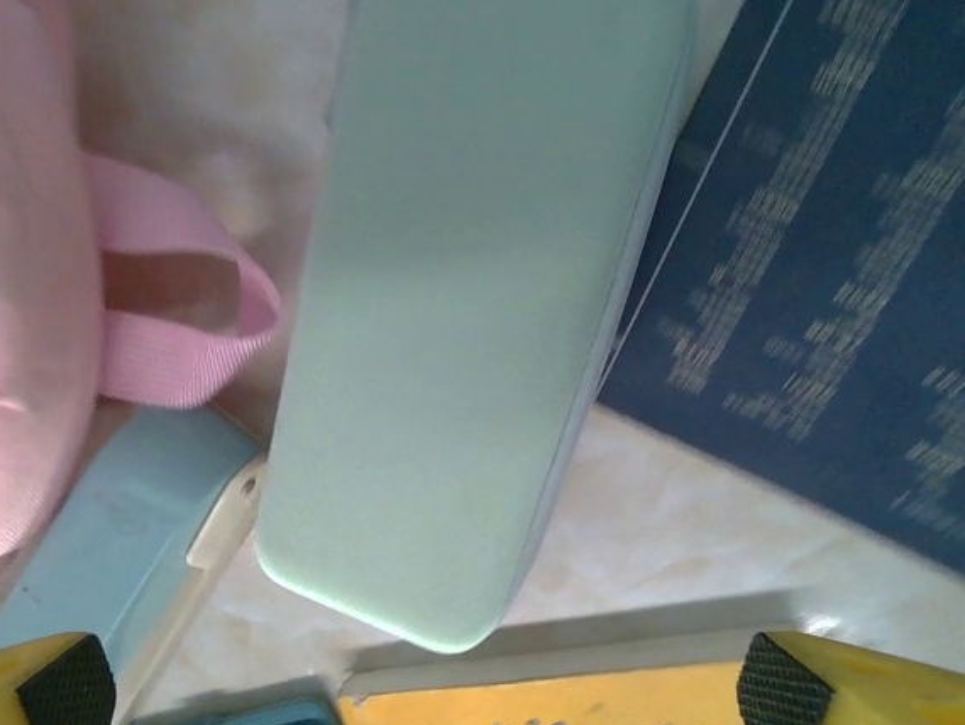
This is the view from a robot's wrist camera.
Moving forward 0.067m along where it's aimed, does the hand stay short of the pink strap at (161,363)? yep
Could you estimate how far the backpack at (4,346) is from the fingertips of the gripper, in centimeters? 11.8cm
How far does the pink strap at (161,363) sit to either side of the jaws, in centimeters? left by 7.2cm
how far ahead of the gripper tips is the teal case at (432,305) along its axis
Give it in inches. 3.2in
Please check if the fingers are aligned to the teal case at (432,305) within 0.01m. nope
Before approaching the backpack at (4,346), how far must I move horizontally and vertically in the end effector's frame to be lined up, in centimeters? left by 9.3cm; up by 2.2cm
